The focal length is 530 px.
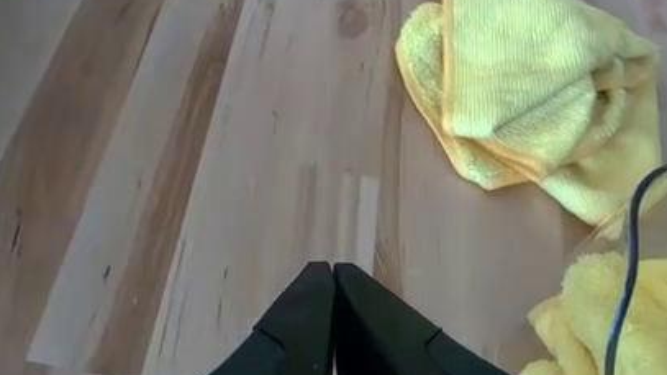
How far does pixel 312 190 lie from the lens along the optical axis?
0.255 meters

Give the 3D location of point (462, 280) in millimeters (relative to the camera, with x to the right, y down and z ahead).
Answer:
(59, 43, 248)

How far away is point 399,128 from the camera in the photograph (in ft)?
0.938

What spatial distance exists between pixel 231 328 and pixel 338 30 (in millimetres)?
186

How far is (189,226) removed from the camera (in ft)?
0.765

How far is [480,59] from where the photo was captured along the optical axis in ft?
0.953

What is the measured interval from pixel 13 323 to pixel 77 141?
88mm

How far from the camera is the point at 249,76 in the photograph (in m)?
0.284

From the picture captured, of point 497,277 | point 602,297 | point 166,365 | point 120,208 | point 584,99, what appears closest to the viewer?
point 602,297

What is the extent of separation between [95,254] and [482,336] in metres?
0.171

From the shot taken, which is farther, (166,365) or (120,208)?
(120,208)

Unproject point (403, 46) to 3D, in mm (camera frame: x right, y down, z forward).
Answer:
(39, -79, 303)

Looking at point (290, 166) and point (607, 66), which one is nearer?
point (290, 166)

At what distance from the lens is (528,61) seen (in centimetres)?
28.7

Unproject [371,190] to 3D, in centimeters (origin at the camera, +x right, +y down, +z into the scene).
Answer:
(1.8, 0.2, 26.2)

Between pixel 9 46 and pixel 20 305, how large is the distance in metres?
0.141

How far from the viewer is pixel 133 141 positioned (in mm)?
249

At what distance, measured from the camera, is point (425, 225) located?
25.9cm

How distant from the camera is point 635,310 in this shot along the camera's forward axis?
0.533 feet

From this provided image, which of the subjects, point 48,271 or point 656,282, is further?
point 48,271

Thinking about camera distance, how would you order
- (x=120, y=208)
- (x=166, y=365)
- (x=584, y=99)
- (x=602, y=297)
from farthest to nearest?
(x=584, y=99) → (x=120, y=208) → (x=166, y=365) → (x=602, y=297)

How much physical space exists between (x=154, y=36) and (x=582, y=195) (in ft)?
0.778

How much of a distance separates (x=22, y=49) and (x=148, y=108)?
0.075 meters
